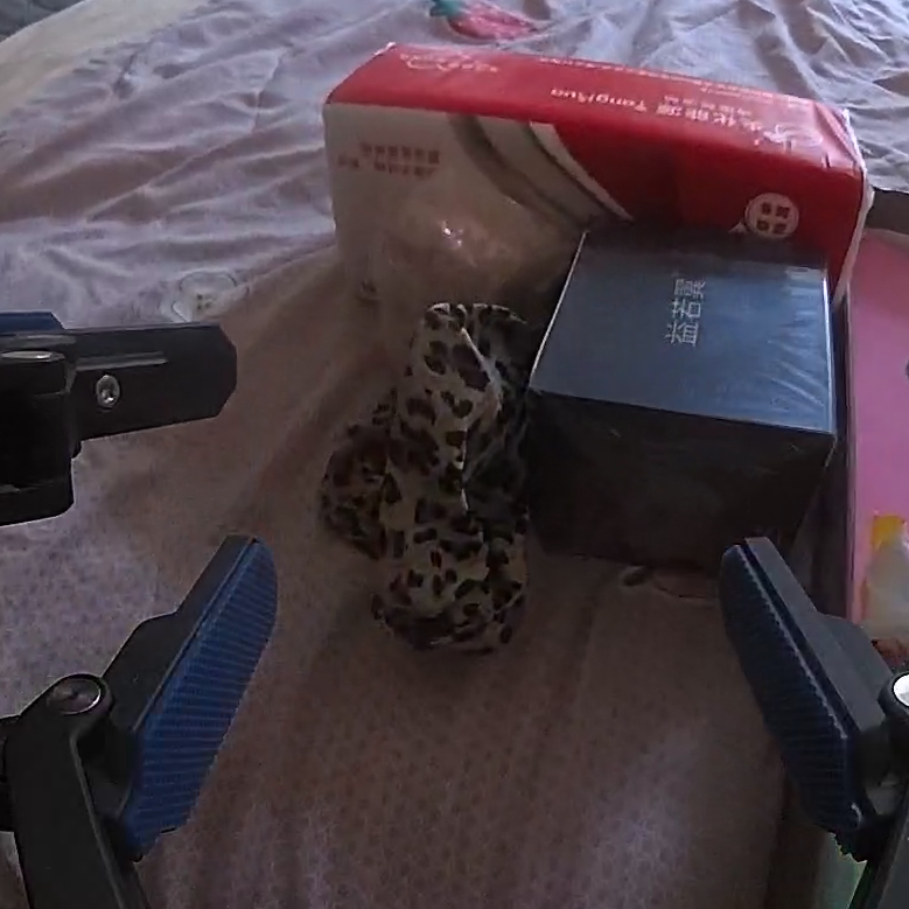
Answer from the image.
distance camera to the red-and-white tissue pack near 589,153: 20.8 cm.
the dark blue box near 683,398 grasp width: 7.2 cm.
